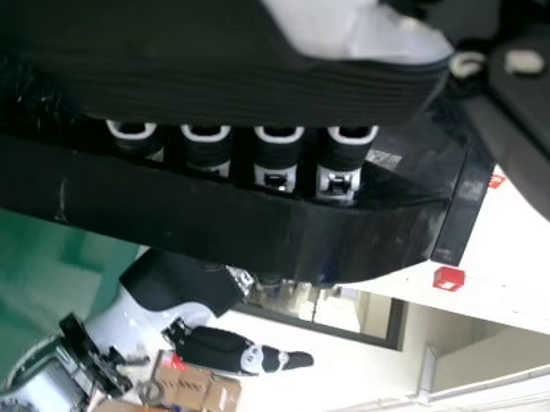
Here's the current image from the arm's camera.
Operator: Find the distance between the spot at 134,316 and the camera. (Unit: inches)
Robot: 13.5 inches
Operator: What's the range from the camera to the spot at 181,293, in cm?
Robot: 34.1 centimeters
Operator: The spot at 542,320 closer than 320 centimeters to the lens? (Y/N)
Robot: Y
